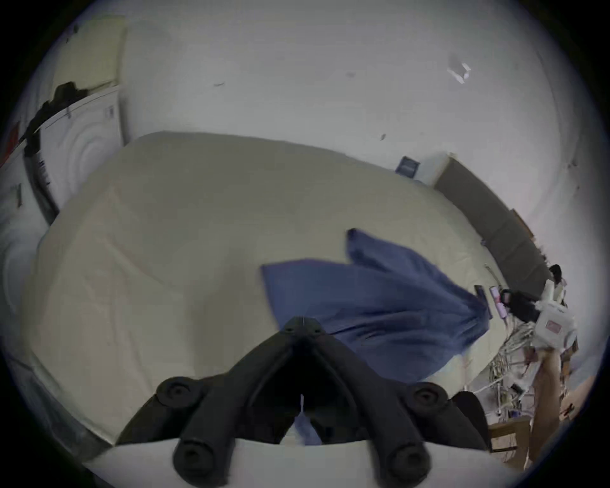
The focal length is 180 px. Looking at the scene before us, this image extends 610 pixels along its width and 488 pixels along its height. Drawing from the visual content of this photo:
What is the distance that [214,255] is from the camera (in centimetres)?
30.7

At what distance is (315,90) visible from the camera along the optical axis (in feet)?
2.319

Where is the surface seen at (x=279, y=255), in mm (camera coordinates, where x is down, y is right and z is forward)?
(22, -50, 349)

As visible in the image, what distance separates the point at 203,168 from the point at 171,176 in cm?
11.1

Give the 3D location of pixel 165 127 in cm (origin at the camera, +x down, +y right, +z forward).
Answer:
(-68.1, -81.6, 68.7)

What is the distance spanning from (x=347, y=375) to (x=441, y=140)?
1.553 meters

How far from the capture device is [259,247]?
349 mm

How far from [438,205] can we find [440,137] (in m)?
0.572

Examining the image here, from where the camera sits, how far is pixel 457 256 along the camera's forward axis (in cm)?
56.8

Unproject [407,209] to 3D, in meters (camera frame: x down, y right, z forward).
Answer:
(-0.147, 0.430, 0.673)

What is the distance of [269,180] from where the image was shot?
0.528 meters

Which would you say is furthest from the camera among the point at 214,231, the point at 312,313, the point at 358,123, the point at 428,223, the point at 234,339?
the point at 358,123

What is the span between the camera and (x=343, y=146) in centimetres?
97.7

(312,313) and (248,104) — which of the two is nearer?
(312,313)

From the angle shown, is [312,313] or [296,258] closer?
[312,313]

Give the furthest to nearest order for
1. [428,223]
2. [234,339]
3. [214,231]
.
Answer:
[428,223] > [214,231] > [234,339]

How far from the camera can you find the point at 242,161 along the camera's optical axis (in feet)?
1.896

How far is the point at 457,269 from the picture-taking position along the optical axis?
0.512 metres

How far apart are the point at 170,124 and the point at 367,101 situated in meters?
1.130

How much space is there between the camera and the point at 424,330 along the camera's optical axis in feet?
1.000

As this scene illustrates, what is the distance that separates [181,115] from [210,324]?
108.9cm

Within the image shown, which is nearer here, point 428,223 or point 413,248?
point 413,248

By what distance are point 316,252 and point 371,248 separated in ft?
0.475
